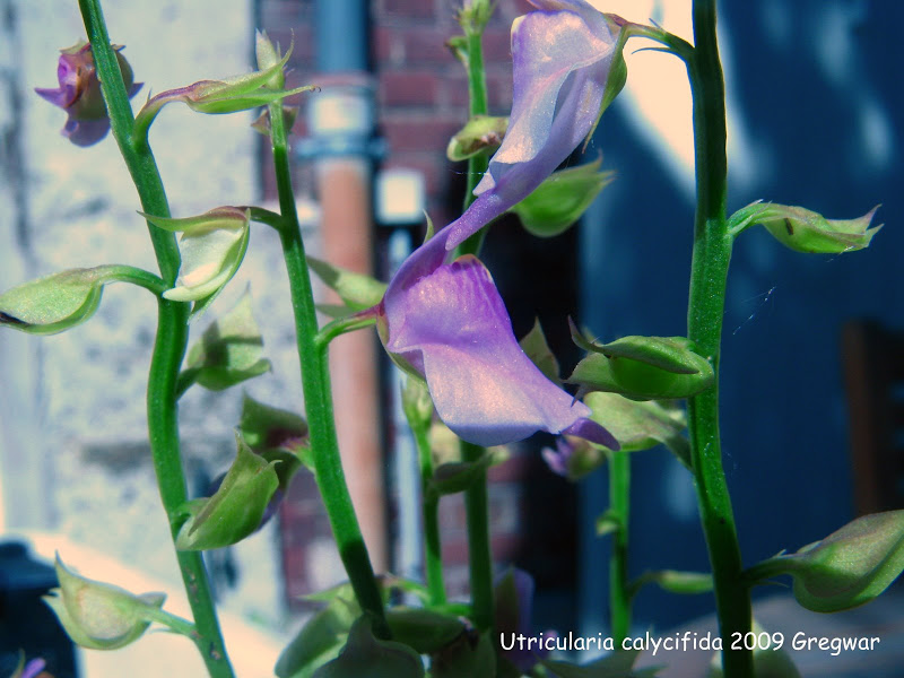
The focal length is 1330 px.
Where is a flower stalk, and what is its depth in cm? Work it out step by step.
Location: (319, 396)
Edge pixels: (269, 106), (377, 635)
Span in pixels = sqrt((377 - 269)^2 + (635 - 106)^2) = 540 px
True span ≈ 4.0 cm
Depth = focal length * true span / span in pixels = 1330 * 4.0 / 540 = 9.9 cm
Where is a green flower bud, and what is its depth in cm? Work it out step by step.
Location: (226, 93)
Edge pixels: (136, 118), (314, 86)
Span in pixels = sqrt((314 - 136)^2 + (118 - 86)^2) = 181 px
True span ≈ 1.3 cm
Depth = focal length * true span / span in pixels = 1330 * 1.3 / 181 = 9.6 cm
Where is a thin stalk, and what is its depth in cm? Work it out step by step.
Location: (478, 451)
Edge pixels: (474, 31), (478, 627)
Span in pixels = sqrt((478 - 474)^2 + (627 - 31)^2) = 596 px
True span ≈ 5.0 cm
Depth = focal length * true span / span in pixels = 1330 * 5.0 / 596 = 11.2 cm
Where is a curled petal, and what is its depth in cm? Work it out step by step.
Location: (475, 358)
Edge pixels: (414, 284), (536, 431)
Span in pixels = sqrt((536 - 414)^2 + (431 - 284)^2) = 191 px
True span ≈ 1.2 cm
Depth = focal length * true span / span in pixels = 1330 * 1.2 / 191 = 8.4 cm
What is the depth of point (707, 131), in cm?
8.8
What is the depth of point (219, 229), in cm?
9.6
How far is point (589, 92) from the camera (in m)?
0.088
